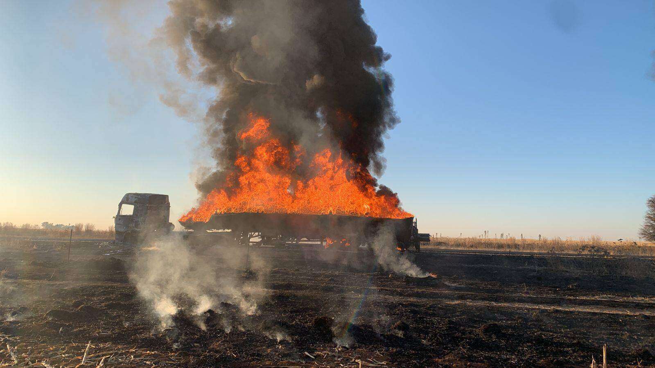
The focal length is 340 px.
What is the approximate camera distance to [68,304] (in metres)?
9.33

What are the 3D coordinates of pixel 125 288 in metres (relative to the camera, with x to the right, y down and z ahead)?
(-6.75, 3.52, 11.52)

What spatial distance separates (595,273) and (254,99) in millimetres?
22095

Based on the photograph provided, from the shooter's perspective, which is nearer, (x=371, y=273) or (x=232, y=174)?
(x=371, y=273)

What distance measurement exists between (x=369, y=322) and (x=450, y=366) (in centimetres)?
269

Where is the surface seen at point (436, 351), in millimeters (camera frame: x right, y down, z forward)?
(2056, 3159, 6484)

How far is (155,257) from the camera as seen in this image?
18.5 m

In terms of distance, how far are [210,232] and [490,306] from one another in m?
15.4

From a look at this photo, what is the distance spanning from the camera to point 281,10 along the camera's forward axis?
2394 cm

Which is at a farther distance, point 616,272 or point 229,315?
point 616,272

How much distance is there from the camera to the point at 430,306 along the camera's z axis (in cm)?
977

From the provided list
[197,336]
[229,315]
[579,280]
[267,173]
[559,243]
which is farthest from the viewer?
[559,243]

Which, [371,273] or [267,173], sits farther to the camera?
[267,173]

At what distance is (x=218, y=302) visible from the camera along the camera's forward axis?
393 inches

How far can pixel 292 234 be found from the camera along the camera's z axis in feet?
63.4

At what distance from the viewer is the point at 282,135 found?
2288 cm

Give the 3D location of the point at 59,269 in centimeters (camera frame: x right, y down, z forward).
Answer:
(-1199, 383, 1538)

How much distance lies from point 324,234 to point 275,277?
5215mm

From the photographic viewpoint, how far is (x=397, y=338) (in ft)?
23.4

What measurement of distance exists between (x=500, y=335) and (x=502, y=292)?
5.57 metres

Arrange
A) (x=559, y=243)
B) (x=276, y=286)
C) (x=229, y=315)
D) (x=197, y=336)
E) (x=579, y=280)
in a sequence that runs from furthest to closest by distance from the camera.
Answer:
(x=559, y=243) > (x=579, y=280) > (x=276, y=286) > (x=229, y=315) > (x=197, y=336)

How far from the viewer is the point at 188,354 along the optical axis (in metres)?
6.07

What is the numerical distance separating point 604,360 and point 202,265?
616 inches
